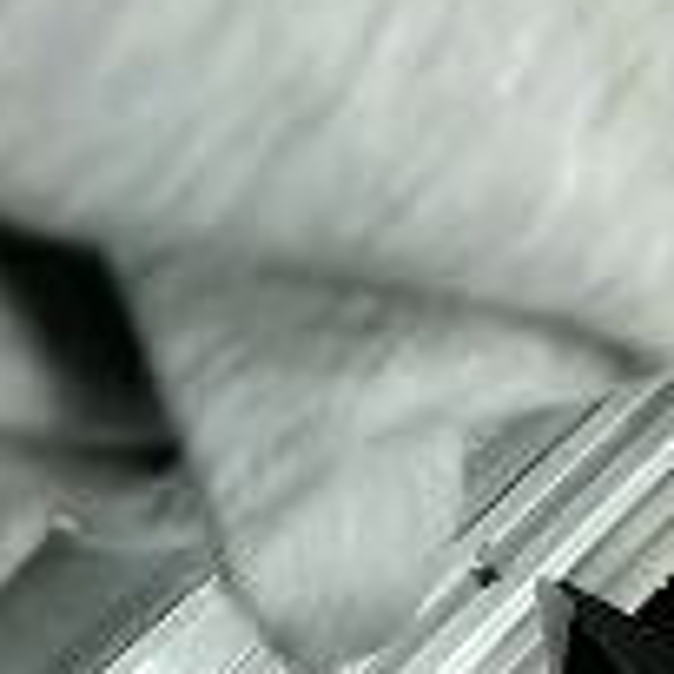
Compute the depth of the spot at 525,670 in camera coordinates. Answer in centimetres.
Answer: About 39.3 cm from the camera.
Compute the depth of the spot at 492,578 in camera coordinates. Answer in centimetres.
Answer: About 38.1 cm from the camera.
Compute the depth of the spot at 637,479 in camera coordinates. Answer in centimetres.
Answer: About 40.5 cm from the camera.
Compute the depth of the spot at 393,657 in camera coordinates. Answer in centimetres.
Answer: About 35.9 cm from the camera.
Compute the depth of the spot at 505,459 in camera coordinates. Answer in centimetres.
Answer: About 37.4 cm from the camera.
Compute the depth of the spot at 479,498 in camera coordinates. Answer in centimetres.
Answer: About 37.3 cm from the camera.
